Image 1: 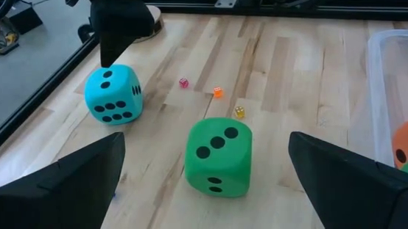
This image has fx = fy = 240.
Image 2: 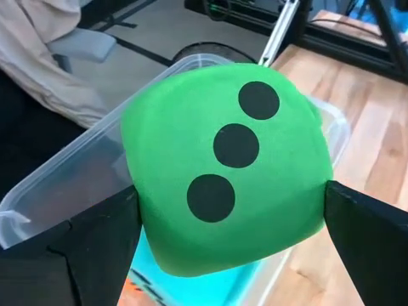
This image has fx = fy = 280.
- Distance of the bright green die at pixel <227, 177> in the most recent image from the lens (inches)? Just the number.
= 4.0
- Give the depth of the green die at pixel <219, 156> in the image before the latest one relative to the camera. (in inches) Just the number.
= 10.8
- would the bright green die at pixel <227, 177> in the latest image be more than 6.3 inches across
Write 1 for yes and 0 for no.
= 0
